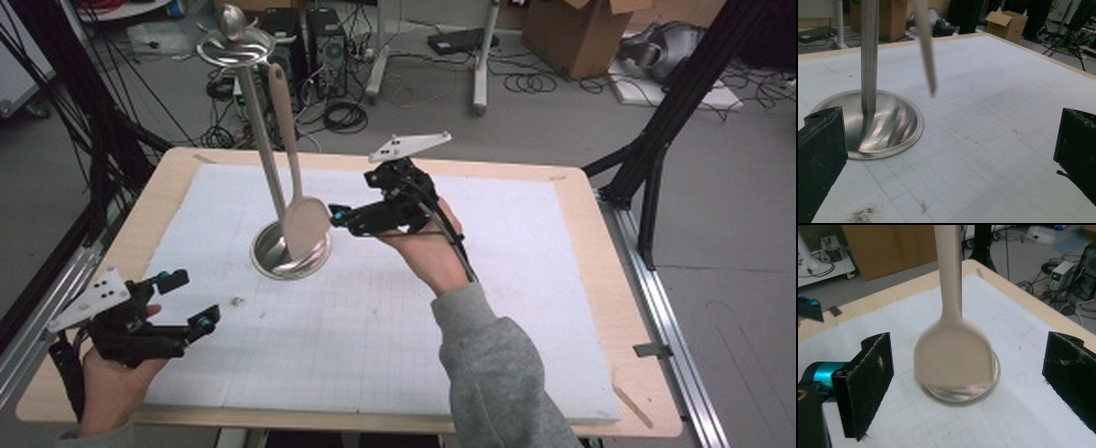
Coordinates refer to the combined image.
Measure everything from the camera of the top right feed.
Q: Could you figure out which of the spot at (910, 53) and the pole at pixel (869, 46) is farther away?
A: the spot at (910, 53)
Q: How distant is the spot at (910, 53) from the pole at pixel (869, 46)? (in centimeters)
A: about 28.8 cm
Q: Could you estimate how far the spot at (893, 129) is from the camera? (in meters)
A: about 0.296 m
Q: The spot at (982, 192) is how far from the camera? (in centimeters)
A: about 25.1 cm
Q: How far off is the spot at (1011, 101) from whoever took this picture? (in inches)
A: about 16.9 in
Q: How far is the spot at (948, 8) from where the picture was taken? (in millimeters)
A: about 3281 mm
